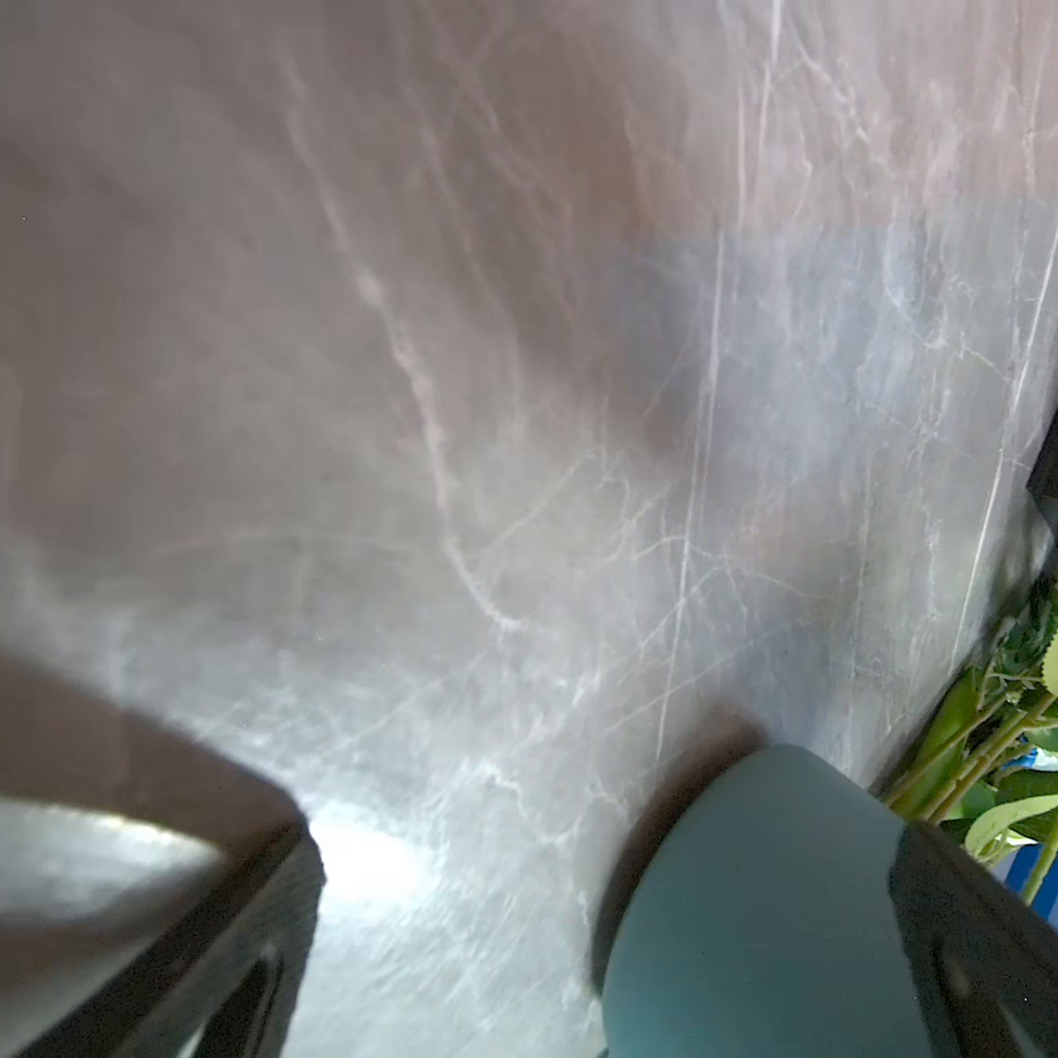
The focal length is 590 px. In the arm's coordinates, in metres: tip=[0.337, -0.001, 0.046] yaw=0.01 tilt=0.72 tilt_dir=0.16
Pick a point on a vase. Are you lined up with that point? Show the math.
Vase: pixel (746, 917)
Where the gripper would land, going straight down: (504, 741)
Offset right in the image ≈ 0.042 m
Offset up in the image ≈ -0.052 m
Image right, in the arm's axes = (cos(yaw), sin(yaw)) = (cos(0.01), sin(0.01)) = (1.000, 0.010)
Image up, in the arm's axes = (-sin(yaw), cos(yaw)) = (-0.010, 1.000)
Move = offset right × image right + offset up × image up = 0.042 × (1.000, 0.010) + (-0.052) × (-0.010, 1.000) = (0.043, -0.052) m
New position = tip + move = (0.337, -0.001) + (0.043, -0.052) = (0.380, -0.053) m
Distance to move = √(0.043² + (-0.052)²) = 0.067 m
Lined up (within 0.02 m)? 0.067 ≥ 0.02, so no
